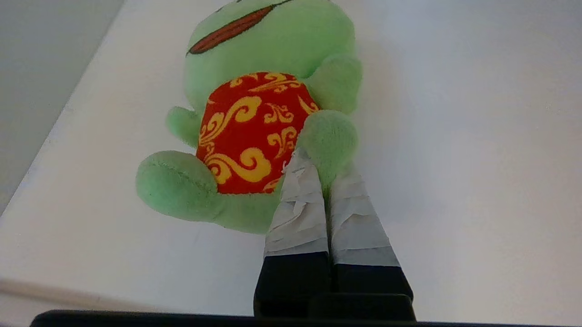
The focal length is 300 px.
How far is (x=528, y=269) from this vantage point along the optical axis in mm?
180

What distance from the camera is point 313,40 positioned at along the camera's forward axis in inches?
6.86

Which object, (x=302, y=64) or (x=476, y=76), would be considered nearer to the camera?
(x=302, y=64)

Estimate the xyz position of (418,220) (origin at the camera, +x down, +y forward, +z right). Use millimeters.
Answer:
(35, 197, 85)

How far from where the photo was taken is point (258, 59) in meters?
0.169

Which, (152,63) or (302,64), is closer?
(302,64)

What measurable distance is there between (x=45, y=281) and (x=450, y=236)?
27.6 cm

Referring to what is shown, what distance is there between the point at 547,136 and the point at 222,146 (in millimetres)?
228

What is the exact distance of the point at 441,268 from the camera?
185 millimetres

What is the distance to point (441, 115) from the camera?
0.224 m

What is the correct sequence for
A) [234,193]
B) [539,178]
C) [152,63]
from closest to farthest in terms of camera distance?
1. [234,193]
2. [539,178]
3. [152,63]

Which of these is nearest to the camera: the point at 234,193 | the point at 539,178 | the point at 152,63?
the point at 234,193

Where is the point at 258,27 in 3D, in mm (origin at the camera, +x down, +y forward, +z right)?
(-81, 168, -19)

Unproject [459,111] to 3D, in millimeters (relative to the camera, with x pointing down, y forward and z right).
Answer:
(-44, 224, 128)

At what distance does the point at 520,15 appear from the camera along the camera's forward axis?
0.254 meters

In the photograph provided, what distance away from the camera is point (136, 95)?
25.2cm

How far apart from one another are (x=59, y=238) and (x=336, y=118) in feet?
0.717

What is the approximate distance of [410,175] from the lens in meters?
0.209

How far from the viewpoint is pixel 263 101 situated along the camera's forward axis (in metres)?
0.145

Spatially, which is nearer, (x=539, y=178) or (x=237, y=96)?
(x=237, y=96)

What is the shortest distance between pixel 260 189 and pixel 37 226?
0.625 feet

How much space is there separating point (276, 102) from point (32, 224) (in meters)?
0.208

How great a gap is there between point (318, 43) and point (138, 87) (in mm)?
169
